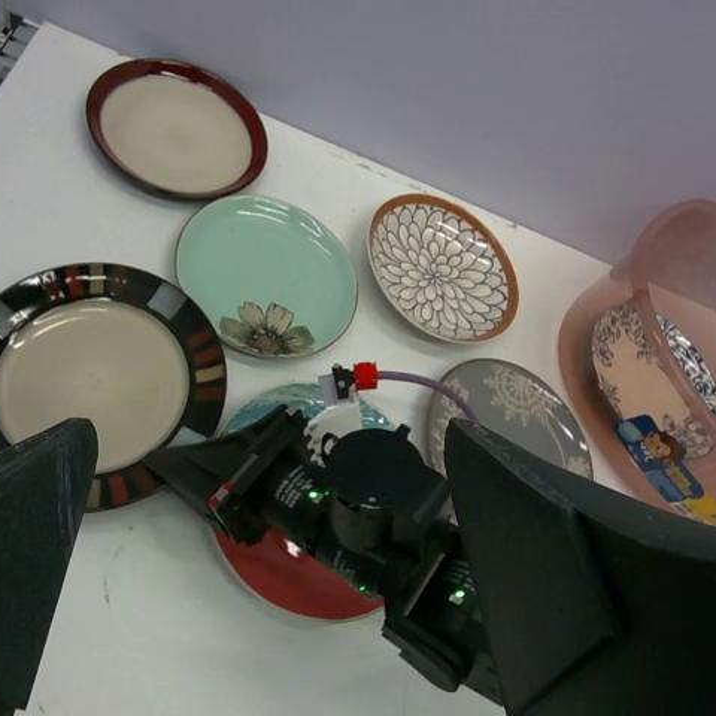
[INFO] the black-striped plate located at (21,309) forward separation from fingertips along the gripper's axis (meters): 0.271
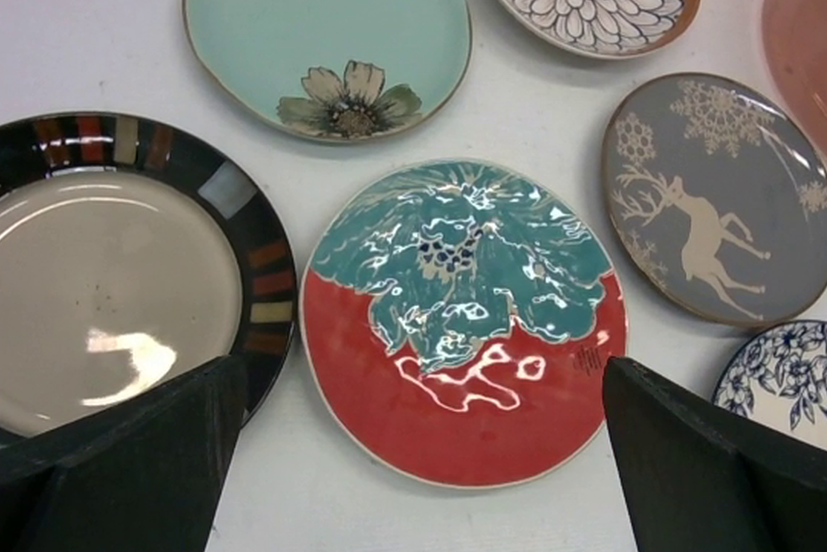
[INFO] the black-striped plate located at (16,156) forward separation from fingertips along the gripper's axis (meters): 0.192
